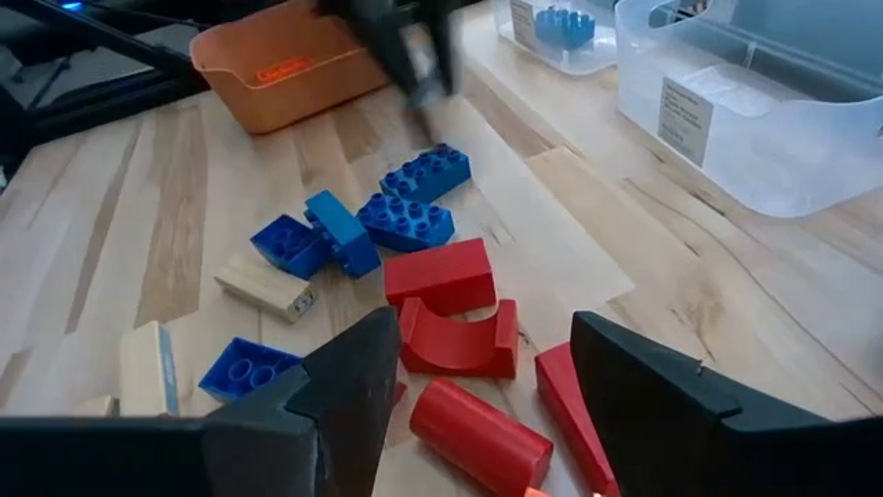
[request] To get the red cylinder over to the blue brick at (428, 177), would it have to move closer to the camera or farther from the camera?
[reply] farther
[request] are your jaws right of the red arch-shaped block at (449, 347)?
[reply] yep
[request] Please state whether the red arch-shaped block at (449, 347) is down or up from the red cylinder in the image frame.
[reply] up
